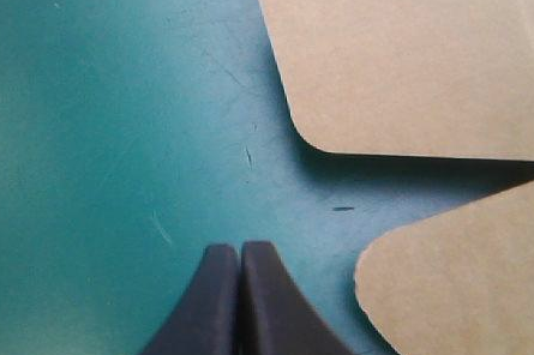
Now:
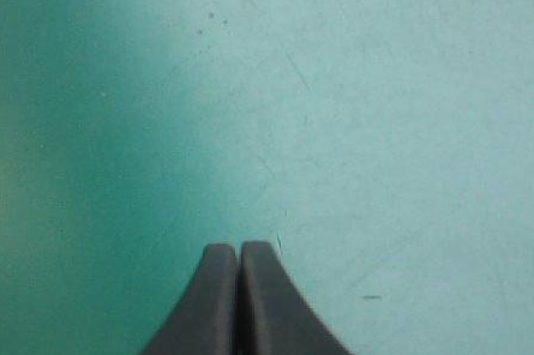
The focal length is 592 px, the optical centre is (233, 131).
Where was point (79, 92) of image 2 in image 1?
[32, 3]
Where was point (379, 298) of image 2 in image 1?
[351, 208]
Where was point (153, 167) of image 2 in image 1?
[114, 82]
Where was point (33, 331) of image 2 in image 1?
out of view
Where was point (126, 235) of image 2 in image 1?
[88, 153]
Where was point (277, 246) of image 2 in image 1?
[247, 160]
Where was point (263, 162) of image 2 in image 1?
[231, 74]
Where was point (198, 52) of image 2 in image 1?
out of view
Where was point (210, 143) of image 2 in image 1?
[175, 55]
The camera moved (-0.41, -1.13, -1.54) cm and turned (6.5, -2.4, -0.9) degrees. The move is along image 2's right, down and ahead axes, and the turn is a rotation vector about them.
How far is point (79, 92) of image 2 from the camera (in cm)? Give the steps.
Match in image 1: (32, 3)
Lens distortion: small
Corrected for the turn = (32, 3) rotated by (-6.5, 2.4, 0.9) degrees = (64, 70)
Shift in y = 70 - 92 = -22 px
Pixels from centre = 70 - 131 = -61 px
Depth = (focal length * move down - pixels from centre * move ahead) / shift = (592 * (-1.13) - (-61) * (-1.54)) / (-22) = (-668.96 - 93.94) / (-22) = -762.9 / (-22) = 34.7 cm
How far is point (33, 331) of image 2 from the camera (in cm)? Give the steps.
Match in image 1: out of view, so can't triangulate
Estimated depth ≈ 29.8 cm
